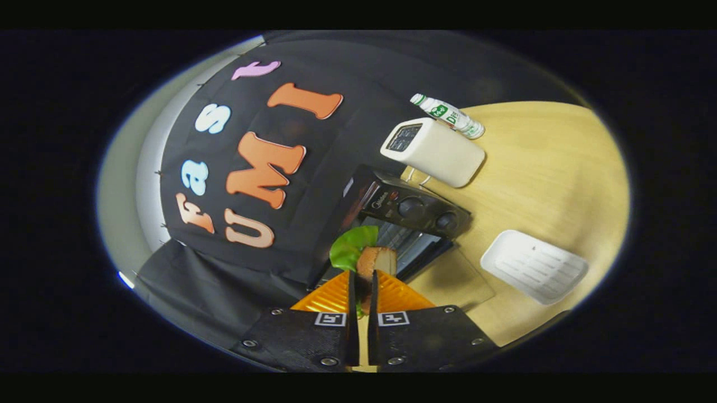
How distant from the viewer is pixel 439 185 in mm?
403

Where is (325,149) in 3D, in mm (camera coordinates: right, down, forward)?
(-132, -237, 600)

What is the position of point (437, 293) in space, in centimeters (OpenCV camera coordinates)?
(12.8, 16.8, 26.9)

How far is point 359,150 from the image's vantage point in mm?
615

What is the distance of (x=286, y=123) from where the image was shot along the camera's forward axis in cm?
53.2

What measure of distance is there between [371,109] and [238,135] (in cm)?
49.6

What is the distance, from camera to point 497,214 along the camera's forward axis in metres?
0.227

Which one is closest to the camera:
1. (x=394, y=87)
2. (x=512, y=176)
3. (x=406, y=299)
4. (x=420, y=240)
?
(x=406, y=299)

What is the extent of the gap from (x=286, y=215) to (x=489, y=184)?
0.699m

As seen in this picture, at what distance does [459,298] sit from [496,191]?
8.01 inches

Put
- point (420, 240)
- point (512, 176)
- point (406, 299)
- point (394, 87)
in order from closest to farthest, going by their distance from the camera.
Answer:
point (406, 299) → point (512, 176) → point (420, 240) → point (394, 87)

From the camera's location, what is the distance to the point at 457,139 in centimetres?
28.5

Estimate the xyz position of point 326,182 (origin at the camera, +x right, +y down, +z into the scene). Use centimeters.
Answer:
(-13.8, -11.0, 65.8)

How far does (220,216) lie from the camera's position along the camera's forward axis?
656 mm

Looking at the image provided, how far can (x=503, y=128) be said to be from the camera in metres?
0.244

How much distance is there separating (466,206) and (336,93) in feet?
1.862

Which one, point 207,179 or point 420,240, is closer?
point 420,240

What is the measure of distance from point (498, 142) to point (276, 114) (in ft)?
2.152

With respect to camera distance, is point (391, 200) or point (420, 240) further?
point (420, 240)

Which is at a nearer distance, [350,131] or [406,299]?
[406,299]

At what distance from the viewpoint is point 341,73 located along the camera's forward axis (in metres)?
0.465

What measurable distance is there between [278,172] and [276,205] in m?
0.157

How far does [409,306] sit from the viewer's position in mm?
82
